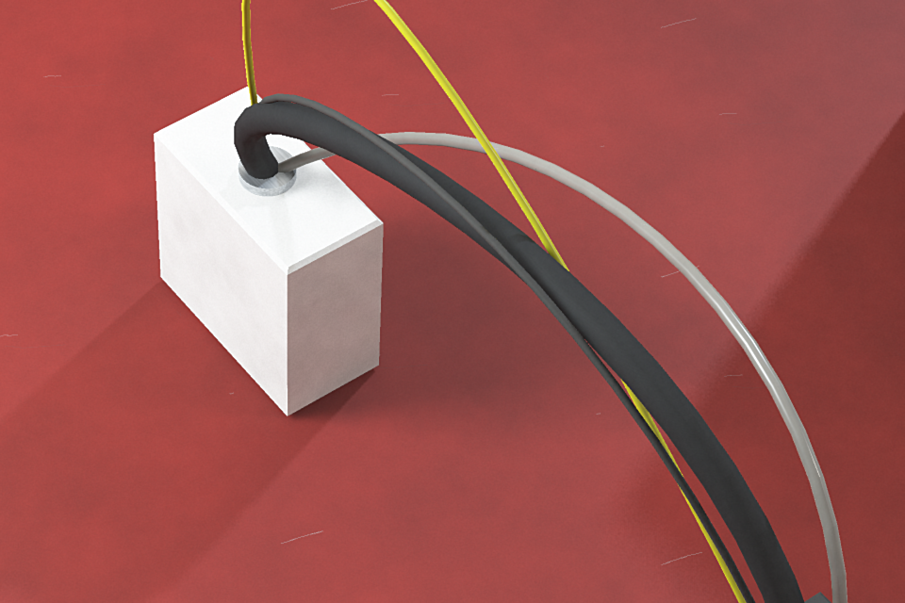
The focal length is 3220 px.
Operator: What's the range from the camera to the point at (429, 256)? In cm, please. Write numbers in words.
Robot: One hundred forty-nine centimetres
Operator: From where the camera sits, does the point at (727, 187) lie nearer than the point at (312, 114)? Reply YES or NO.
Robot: NO
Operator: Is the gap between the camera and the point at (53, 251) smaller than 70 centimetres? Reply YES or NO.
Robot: NO
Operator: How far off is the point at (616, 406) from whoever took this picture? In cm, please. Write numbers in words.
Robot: One hundred forty-four centimetres
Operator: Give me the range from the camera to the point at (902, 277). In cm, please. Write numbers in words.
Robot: One hundred forty-nine centimetres
